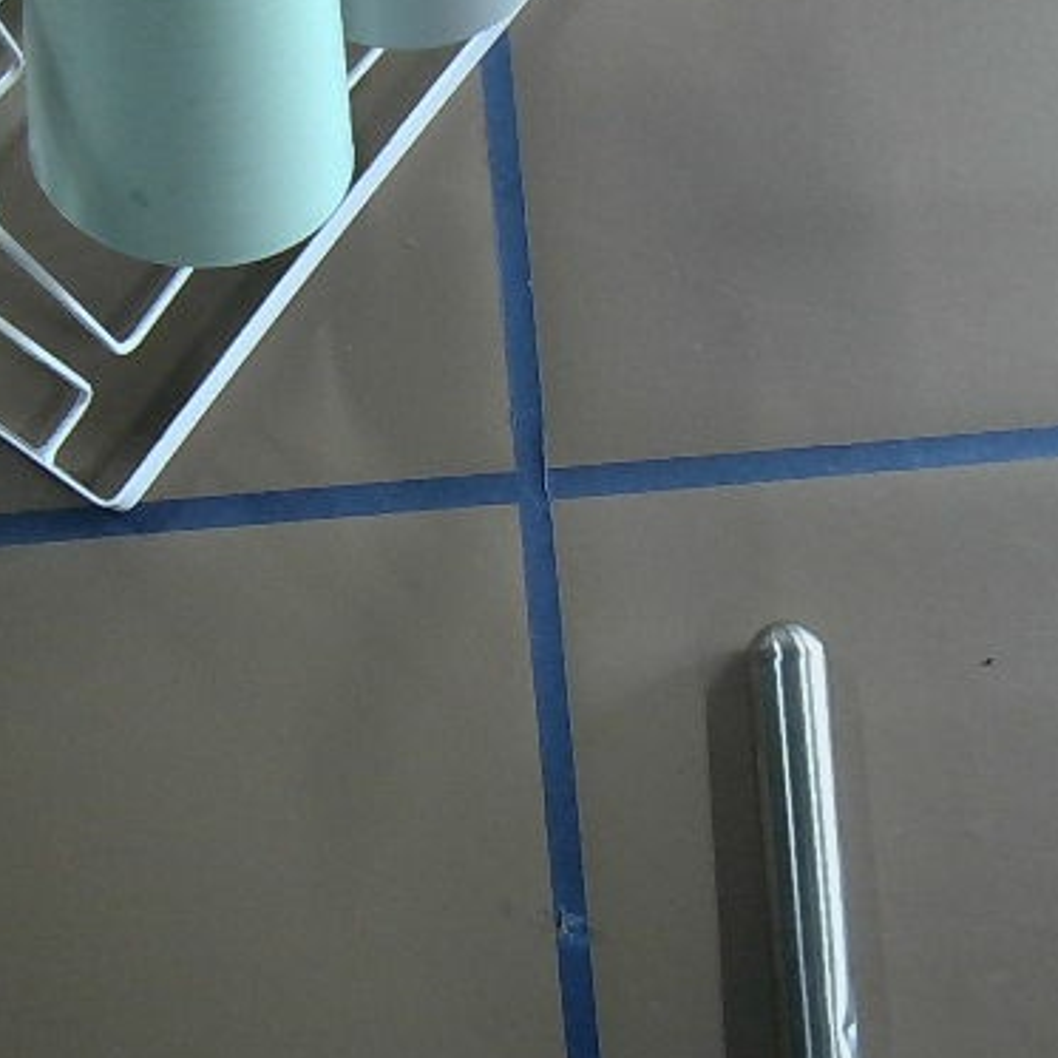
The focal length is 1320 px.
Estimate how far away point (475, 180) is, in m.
0.409
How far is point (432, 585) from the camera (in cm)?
39.9
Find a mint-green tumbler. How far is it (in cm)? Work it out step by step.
Location: (185, 52)
Endpoints: (30, 80), (345, 73)
Size in the image = √((345 - 30)² + (80 - 73)²) = 315 px
Actual size ≈ 6.6 cm
Distance = focal length · actual size / size in the image = 1320 · 6.6 / 315 = 27.7 cm
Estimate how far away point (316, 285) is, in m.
0.403
